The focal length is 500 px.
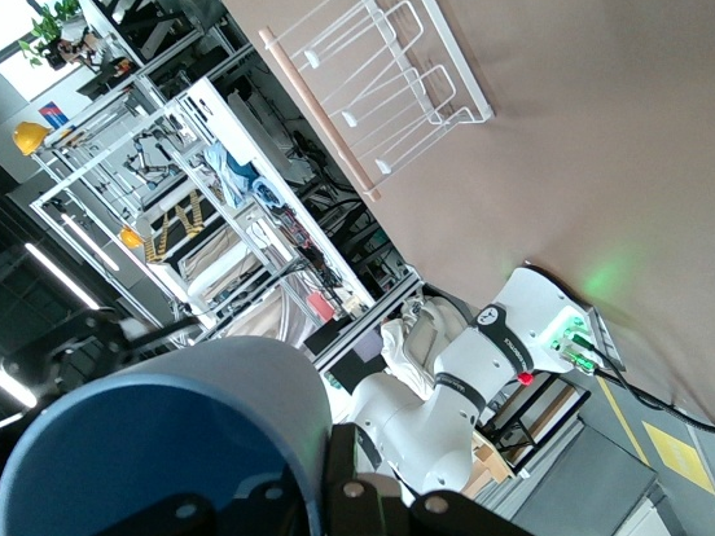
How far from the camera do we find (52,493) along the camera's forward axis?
0.139 m

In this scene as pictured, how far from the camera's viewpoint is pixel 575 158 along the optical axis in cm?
59.8

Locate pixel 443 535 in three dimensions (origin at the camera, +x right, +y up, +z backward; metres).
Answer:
(0.017, -0.054, -0.101)

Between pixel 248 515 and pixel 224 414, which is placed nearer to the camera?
pixel 248 515

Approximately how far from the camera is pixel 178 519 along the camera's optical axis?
105 millimetres

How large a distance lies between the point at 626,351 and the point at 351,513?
2.765ft

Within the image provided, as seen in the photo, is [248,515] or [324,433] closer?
[248,515]

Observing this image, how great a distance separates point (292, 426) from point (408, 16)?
673 mm

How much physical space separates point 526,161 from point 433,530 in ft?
2.142

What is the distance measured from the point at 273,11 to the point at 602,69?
2.477 ft

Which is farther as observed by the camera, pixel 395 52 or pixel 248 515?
pixel 395 52

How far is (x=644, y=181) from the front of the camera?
0.532m

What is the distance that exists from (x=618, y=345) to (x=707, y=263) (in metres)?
0.318

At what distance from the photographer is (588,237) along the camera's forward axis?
688 mm

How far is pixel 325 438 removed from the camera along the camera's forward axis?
14.8 centimetres

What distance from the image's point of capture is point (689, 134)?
1.469 feet

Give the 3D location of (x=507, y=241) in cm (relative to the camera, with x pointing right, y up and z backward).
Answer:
(26.9, 4.8, -90.1)

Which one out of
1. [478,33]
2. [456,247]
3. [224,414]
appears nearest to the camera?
[224,414]

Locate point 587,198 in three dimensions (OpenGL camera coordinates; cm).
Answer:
(29.1, 8.8, -63.1)

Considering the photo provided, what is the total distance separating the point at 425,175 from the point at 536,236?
11.13 inches

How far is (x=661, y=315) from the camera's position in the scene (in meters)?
0.669

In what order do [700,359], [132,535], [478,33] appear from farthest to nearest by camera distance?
[700,359]
[478,33]
[132,535]

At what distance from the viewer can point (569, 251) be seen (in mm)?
753
